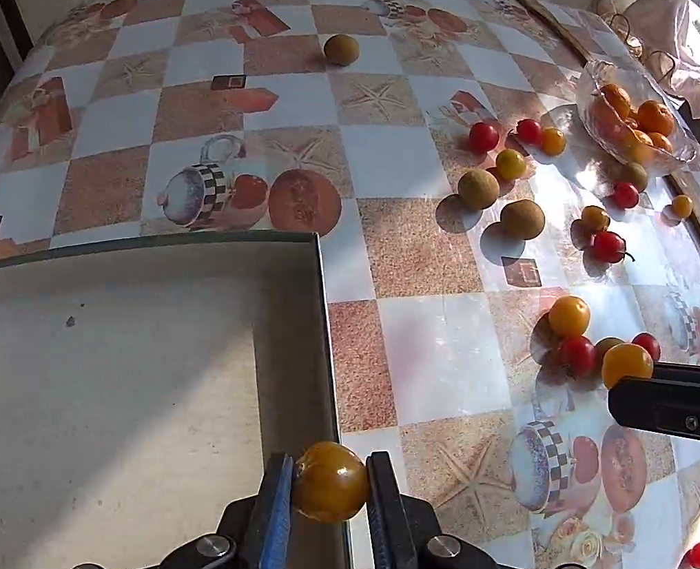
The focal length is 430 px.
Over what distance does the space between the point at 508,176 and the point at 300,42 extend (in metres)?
0.207

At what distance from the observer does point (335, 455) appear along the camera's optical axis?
10.8 cm

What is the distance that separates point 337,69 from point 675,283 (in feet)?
1.027

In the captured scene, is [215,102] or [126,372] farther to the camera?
[215,102]

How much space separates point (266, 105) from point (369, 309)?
0.556 feet

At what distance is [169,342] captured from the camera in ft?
0.634

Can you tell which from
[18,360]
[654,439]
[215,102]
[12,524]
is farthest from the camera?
[215,102]

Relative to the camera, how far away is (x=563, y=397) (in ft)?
0.691

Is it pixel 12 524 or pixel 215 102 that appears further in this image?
pixel 215 102

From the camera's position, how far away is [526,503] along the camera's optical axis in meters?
0.182

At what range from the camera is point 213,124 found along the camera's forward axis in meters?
0.267

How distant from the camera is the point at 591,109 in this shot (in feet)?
0.985

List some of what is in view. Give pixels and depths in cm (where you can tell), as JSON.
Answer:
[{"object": "dark yellow tomato", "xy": [330, 481], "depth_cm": 10.2}, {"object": "white tray", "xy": [106, 368], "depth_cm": 18.2}, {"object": "small red tomato", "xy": [698, 555]}]

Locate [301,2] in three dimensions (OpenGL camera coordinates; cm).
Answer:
(-4.4, 29.2, -36.4)

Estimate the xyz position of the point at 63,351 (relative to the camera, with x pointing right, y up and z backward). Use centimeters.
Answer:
(-14.8, -2.9, -18.2)

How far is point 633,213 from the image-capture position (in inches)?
11.44

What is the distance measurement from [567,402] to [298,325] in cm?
15.4

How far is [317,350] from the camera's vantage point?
0.193 meters
